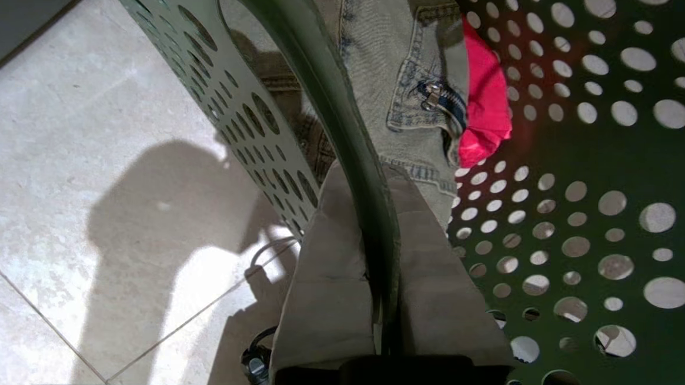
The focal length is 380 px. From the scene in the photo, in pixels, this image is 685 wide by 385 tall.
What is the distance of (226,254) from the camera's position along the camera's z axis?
591 millimetres

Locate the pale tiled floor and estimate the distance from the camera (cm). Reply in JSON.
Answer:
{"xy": [46, 180], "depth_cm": 53.1}

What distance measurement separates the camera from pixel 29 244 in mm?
532

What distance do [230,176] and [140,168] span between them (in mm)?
131

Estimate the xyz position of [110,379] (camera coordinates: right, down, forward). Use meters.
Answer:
(-0.349, 0.282, 0.564)

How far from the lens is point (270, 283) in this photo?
60.5 cm

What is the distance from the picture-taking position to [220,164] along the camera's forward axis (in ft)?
1.91

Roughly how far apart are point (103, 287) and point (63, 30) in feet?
1.22

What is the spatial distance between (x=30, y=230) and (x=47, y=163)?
0.325 ft

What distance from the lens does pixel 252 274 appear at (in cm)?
60.0

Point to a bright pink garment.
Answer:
(484, 110)

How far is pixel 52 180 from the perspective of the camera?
0.53 m

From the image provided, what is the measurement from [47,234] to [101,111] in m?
0.19

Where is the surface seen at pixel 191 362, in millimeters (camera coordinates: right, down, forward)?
(-236, 266, 588)

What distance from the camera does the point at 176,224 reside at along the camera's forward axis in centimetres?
57.3

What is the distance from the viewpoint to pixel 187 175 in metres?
0.57
